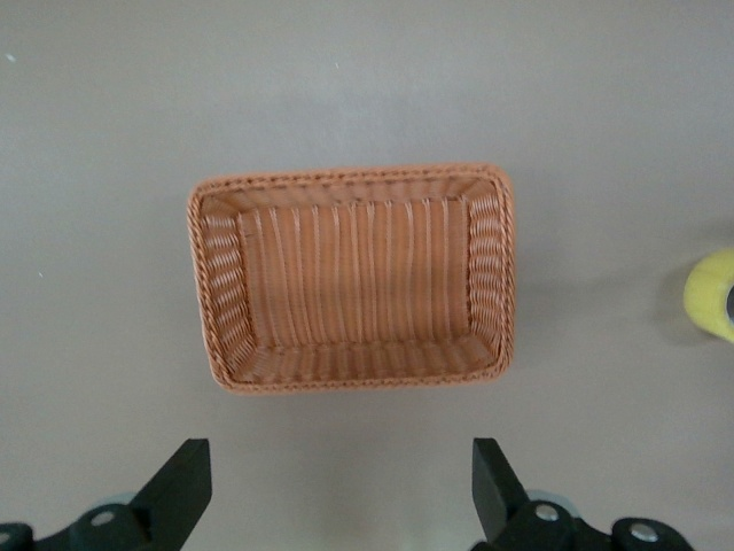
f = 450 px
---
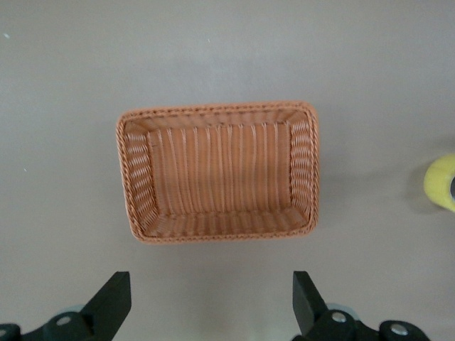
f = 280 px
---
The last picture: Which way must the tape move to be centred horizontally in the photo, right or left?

Left

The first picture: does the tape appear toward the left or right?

Right

